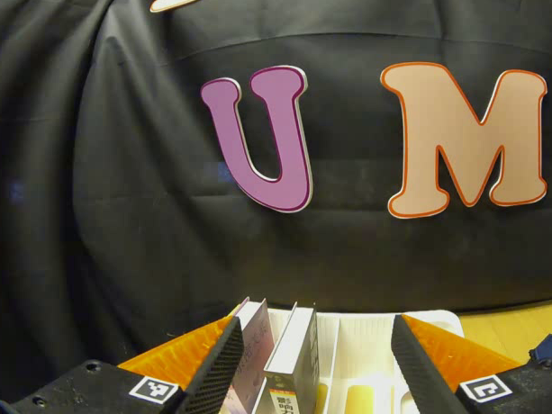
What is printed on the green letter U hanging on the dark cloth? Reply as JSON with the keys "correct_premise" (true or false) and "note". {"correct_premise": false, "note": "The letter U is purple, not green."}
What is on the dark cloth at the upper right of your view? An orange letter M
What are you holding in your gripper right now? Nothing, the gripper is open
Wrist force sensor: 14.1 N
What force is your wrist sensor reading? 14.1 N
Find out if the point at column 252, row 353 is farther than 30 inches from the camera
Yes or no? No
